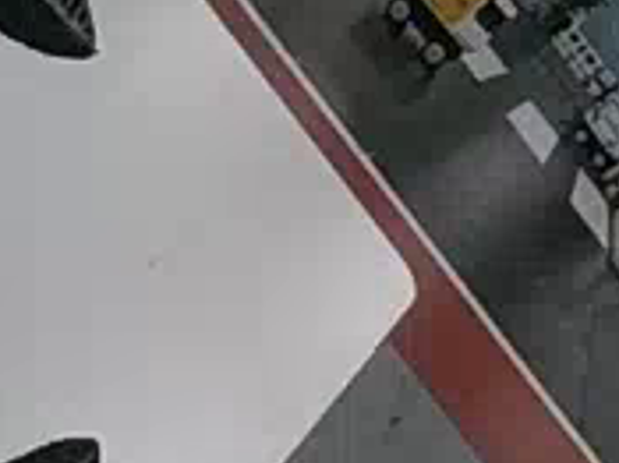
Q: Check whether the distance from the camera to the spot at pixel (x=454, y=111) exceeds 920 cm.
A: no
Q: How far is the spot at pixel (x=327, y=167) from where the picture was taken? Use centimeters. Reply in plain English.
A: The z-distance from the camera to the spot at pixel (x=327, y=167) is 74.1 cm.
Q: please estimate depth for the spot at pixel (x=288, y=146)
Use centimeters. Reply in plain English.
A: The distance from the camera to the spot at pixel (x=288, y=146) is 70.3 cm.
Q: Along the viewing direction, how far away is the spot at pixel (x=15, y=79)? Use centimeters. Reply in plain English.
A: The distance from the camera to the spot at pixel (x=15, y=79) is 47.8 cm.
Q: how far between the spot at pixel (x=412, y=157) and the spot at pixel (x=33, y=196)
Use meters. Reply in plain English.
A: The Euclidean distance from the spot at pixel (x=412, y=157) to the spot at pixel (x=33, y=196) measures 3.532 m.
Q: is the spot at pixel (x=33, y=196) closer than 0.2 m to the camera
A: no
